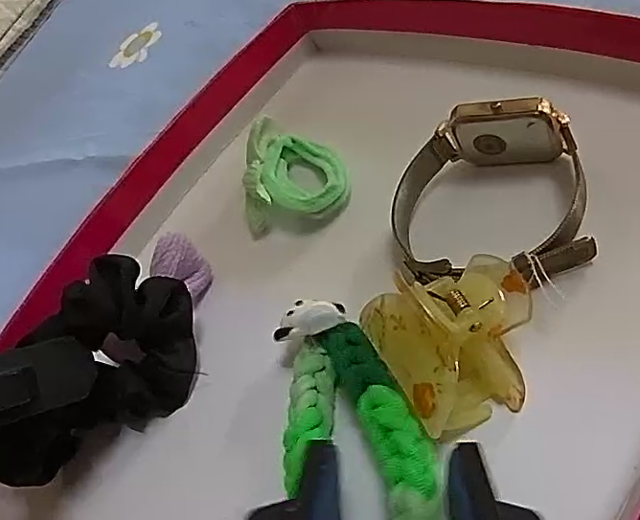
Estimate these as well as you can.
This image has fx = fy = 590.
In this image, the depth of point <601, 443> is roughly 118 millimeters.
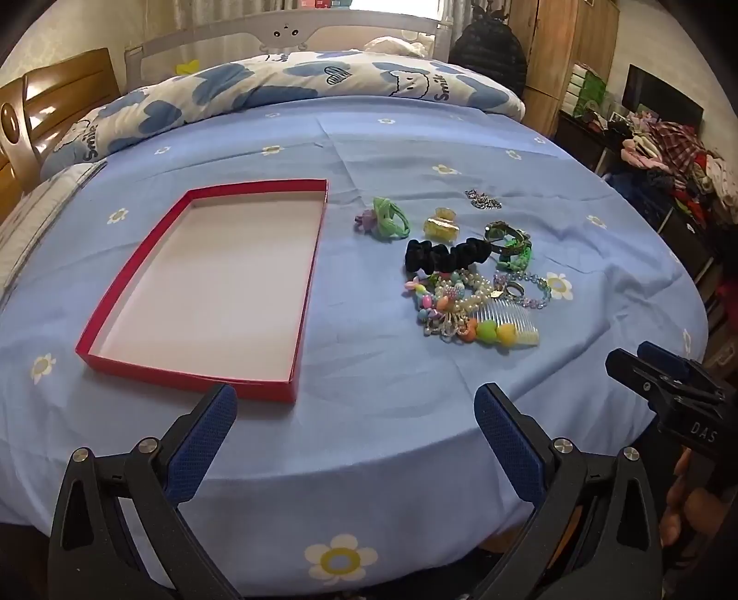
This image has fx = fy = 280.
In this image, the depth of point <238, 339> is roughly 211 millimeters.
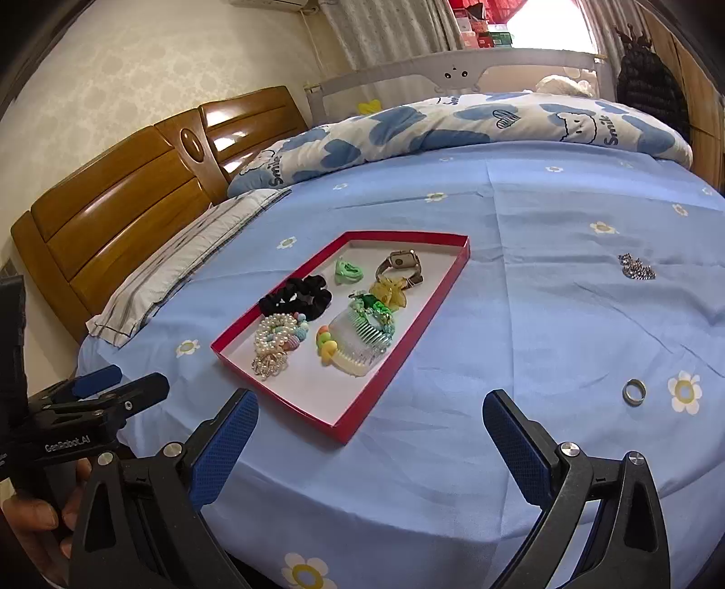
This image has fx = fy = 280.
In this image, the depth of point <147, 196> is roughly 759 millimeters.
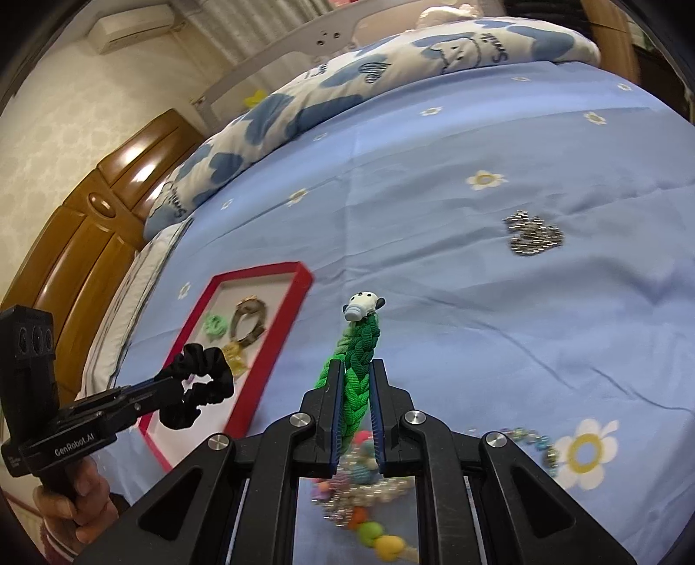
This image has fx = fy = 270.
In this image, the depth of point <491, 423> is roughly 140 millimeters.
